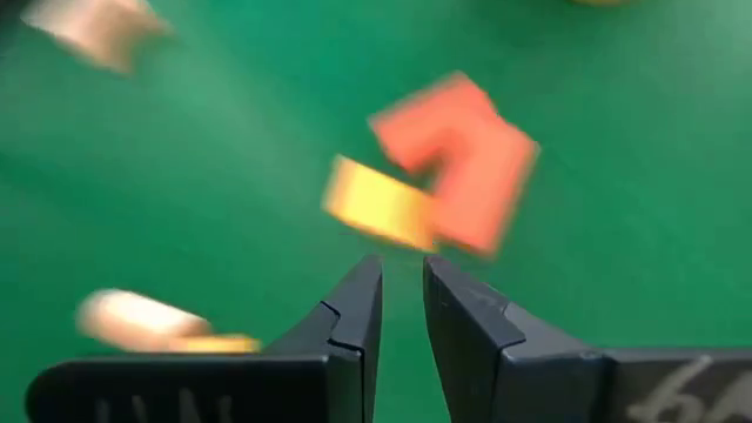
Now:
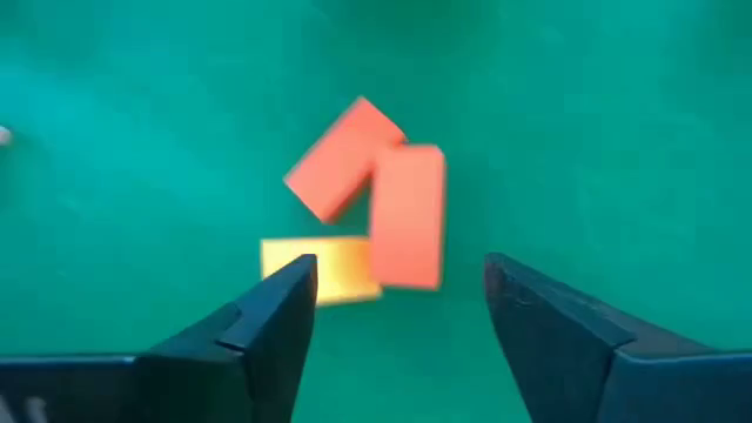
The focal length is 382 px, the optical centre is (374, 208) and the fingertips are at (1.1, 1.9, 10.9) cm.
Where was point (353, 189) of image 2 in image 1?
[424, 154]
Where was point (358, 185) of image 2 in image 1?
[430, 152]
